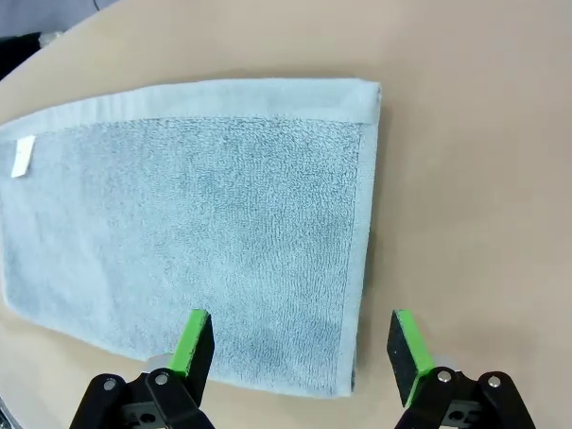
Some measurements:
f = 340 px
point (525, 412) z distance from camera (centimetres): 6.3
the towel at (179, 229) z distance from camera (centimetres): 19.5
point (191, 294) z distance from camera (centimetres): 20.4
